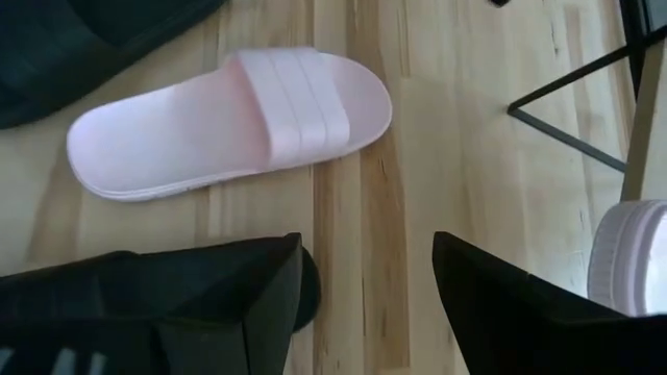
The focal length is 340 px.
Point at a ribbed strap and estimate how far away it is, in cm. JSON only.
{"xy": [56, 57], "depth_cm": 22.9}
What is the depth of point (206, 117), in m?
0.270
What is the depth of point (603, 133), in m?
0.391
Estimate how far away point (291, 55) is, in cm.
26.8
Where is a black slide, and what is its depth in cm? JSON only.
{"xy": [73, 41], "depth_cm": 22.8}
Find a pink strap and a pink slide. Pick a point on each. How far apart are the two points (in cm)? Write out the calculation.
Pink strap: pixel (288, 73), depth ≈ 26.0 cm
Pink slide: pixel (288, 108), depth ≈ 25.1 cm
Gap in the image plane ≈ 2.9 cm
Depth gap = 26.0 − 25.1 = 0.9 cm
Total distance = √(gap in the image plane² + depth gap²) = √(2.9² + 0.9²) = 3.0 cm
